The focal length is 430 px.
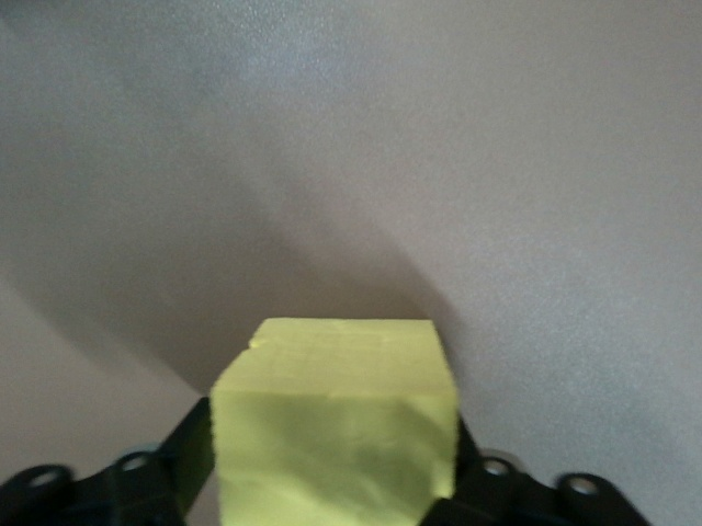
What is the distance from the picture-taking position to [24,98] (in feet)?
0.506

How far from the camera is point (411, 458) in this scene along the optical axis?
106 millimetres

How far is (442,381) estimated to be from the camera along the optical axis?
0.111 metres

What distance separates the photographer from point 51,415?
180 mm

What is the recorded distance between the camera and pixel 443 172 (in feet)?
0.490

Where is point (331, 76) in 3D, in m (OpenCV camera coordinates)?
(-0.008, -0.066, 0.146)

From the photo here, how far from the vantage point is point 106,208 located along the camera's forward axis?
0.526 ft

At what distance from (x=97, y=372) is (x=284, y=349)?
9.7 cm

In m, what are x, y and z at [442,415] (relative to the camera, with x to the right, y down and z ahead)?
(0.022, 0.036, 0.104)

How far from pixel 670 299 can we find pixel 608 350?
28mm

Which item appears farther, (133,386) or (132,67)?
(133,386)

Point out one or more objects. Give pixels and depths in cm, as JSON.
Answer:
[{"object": "yellow block", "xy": [335, 433], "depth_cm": 10.6}]

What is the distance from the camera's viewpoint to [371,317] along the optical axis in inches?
6.37

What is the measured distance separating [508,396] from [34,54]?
0.706ft

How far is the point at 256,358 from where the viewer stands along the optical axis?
0.124 metres

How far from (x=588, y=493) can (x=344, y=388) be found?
2.41 inches

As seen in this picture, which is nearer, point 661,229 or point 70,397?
point 661,229
